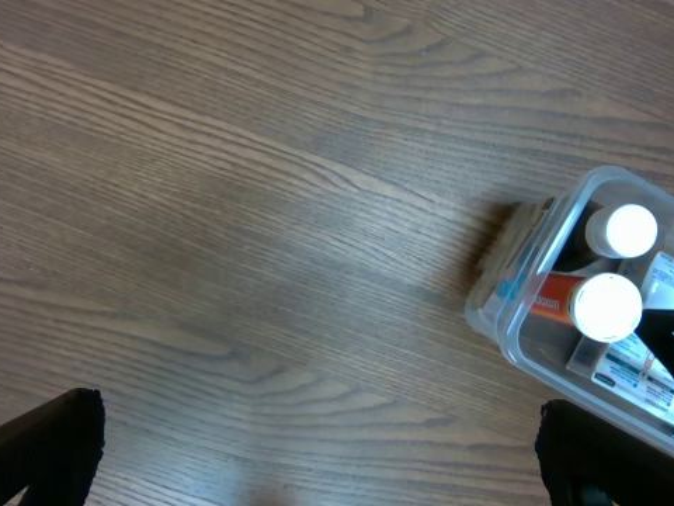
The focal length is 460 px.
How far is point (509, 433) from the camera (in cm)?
36.7
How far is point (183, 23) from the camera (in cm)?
34.3
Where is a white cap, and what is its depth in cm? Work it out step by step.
Position in the image: (605, 301)
Edge pixels: (570, 307), (642, 307)
Size in the image = 642 - 570 = 72 px
True size ≈ 3.5 cm
Distance = focal length × true size / size in the image = 460 × 3.5 / 72 = 22.4 cm
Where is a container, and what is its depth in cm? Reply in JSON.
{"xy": [537, 342], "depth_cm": 36.5}
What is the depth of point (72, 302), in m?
0.343
